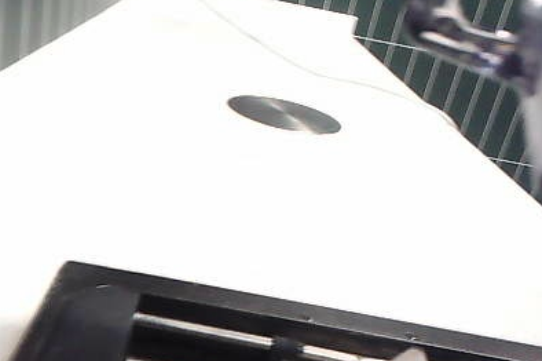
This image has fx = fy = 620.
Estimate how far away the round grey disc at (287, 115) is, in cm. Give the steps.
True size ≈ 16.2 cm
Endpoints: (228, 102), (340, 127)
Size in the image = √((340 - 228)² + (127 - 102)²) = 115 px
Distance from the camera = focal length · true size / size in the image = 620 · 16.2 / 115 = 87.3 cm
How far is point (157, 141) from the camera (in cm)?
67.1
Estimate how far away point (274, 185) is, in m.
0.62
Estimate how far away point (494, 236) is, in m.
0.61
